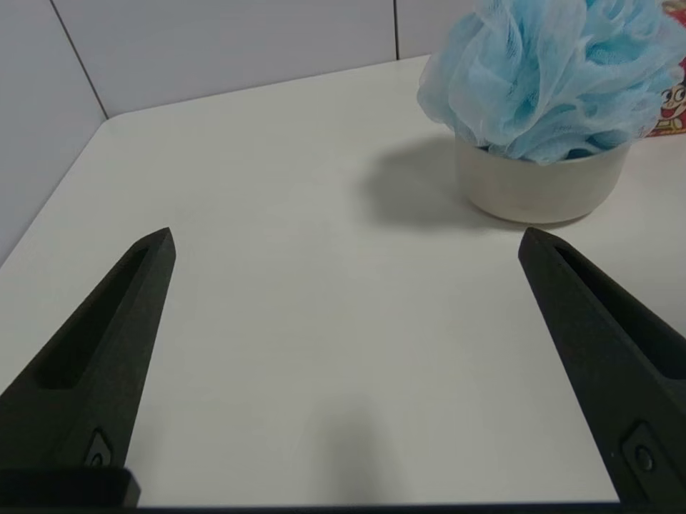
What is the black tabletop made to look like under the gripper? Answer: The tabletop isn't black; it is a plain white surface.
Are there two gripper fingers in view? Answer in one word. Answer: Yes
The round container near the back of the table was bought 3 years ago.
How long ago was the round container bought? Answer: 3 years ago
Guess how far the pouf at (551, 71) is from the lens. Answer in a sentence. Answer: The pouf at (551, 71) sits about 0.238 meters away.
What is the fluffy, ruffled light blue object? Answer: It is a mesh bath pouf.
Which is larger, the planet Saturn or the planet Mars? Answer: Saturn is much larger than Mars.
